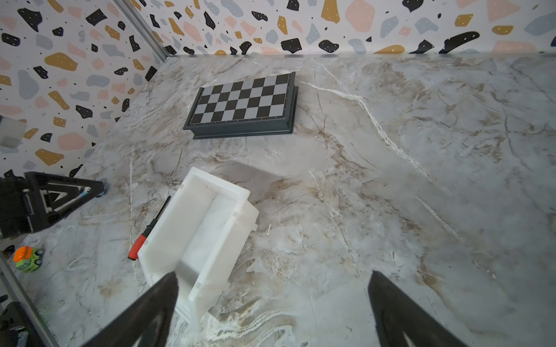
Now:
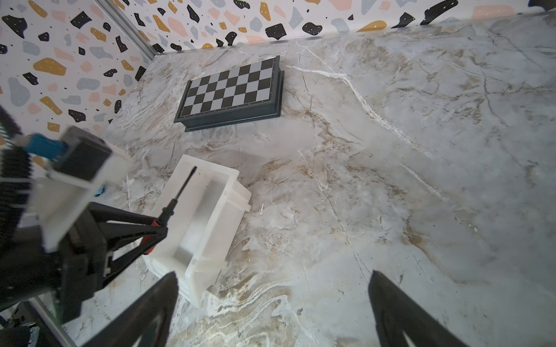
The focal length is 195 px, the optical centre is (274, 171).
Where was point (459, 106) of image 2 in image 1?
[478, 143]
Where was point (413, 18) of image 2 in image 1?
[432, 46]
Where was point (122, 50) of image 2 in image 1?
[134, 49]
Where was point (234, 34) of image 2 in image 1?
[249, 44]
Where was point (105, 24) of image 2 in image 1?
[120, 23]
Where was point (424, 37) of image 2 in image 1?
[444, 67]
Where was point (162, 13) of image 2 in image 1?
[178, 17]
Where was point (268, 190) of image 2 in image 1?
[276, 209]
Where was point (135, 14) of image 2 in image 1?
[151, 15]
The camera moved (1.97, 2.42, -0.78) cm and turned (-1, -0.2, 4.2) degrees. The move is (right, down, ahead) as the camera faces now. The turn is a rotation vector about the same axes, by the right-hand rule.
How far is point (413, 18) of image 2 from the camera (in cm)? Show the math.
Same point in image 1: (432, 46)
Lens distortion: small, but non-square pixels can throw off triangulation
Estimated depth ≈ 39.2 cm
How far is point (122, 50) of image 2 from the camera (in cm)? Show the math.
Same point in image 1: (134, 49)
Lens distortion: small, but non-square pixels can throw off triangulation
Estimated depth ≈ 67.8 cm
